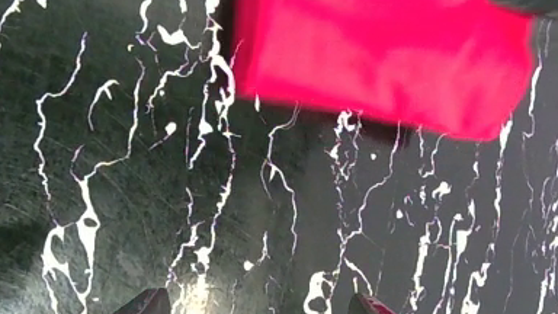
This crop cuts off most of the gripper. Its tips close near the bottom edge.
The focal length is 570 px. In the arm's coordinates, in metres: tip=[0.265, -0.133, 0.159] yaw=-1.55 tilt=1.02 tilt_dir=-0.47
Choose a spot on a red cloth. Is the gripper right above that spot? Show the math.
Red cloth: pixel (366, 13)
Spot straight below the gripper: (68, 268)
Error right in the image ≈ 0.159 m
Error up in the image ≈ 0.147 m
Image right, in the arm's axes = (cos(yaw), sin(yaw)) = (cos(-1.55), sin(-1.55)) = (0.021, -1.000)
Image up, in the arm's axes = (-sin(yaw), cos(yaw)) = (1.000, 0.021)
Move = error right * image right + error up * image up = 0.159 * (0.021, -1.000) + 0.147 * (1.000, 0.021) = (0.150, -0.156) m
Target = tip + move = (0.265, -0.133) + (0.150, -0.156) = (0.415, -0.289) m
Distance to move = sqrt(0.150^2 + (-0.156)^2) = 0.216 m
Lined up (within 0.02 m)? 0.216 >= 0.02, so no
